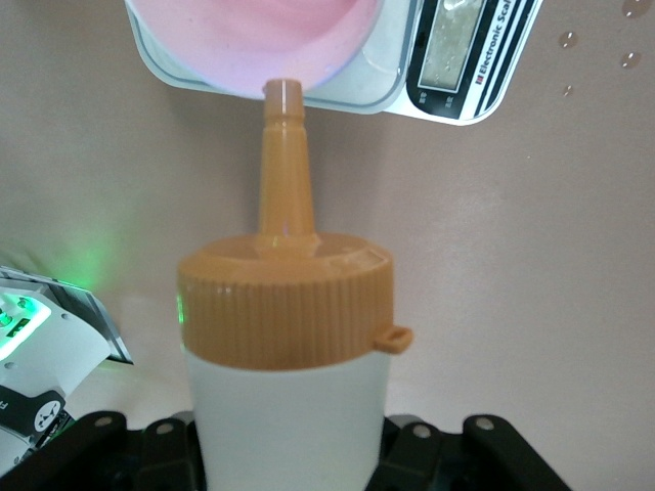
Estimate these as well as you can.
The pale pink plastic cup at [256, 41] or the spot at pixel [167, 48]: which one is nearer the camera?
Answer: The spot at pixel [167, 48]
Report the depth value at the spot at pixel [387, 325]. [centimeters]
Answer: Roughly 37.0cm
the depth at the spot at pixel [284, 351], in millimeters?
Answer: Roughly 104mm
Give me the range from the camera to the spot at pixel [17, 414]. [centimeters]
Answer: Roughly 45.6cm
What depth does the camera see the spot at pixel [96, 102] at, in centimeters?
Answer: Roughly 29.5cm
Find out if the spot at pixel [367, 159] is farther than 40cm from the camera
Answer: No
